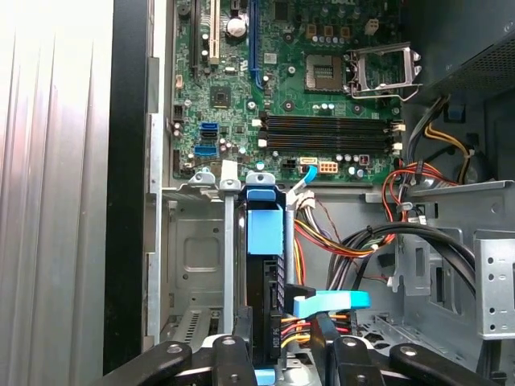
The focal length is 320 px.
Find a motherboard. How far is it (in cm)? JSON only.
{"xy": [270, 98], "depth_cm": 34.4}
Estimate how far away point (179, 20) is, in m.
0.341
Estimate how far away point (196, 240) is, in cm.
34.3
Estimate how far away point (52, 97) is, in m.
0.343
